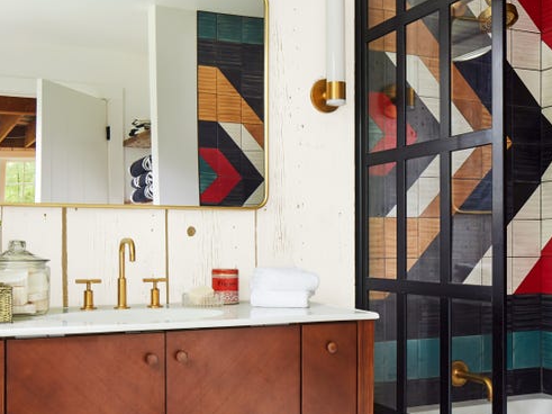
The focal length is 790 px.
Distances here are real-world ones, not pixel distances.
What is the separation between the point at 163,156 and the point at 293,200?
47 centimetres

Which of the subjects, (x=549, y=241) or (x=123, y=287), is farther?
(x=549, y=241)

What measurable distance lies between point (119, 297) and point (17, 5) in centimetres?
88

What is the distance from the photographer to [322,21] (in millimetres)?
2681

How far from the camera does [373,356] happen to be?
2371 millimetres

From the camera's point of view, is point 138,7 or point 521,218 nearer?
point 138,7

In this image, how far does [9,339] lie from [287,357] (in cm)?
66

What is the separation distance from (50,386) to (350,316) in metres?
0.76

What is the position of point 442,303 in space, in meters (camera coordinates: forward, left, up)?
(2.34, -0.50, -0.29)

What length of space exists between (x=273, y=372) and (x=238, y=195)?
2.29 ft

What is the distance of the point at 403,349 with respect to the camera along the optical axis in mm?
2542

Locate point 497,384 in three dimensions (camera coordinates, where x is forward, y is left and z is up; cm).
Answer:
(209, -59, -47)

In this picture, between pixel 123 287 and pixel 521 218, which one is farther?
pixel 521 218

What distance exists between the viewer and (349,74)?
2.72m

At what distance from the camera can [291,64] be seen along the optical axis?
264cm

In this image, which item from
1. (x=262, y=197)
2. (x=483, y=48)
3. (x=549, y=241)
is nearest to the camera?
(x=483, y=48)

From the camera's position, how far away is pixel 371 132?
268 cm

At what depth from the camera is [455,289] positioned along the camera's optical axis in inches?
90.2

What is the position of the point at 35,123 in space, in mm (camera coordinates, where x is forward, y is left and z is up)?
(2275, 677, 239)

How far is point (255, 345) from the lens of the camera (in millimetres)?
2000

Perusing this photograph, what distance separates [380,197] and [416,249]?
25 centimetres

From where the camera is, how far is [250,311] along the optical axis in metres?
2.18

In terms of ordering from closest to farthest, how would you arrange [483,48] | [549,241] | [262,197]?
[483,48], [262,197], [549,241]
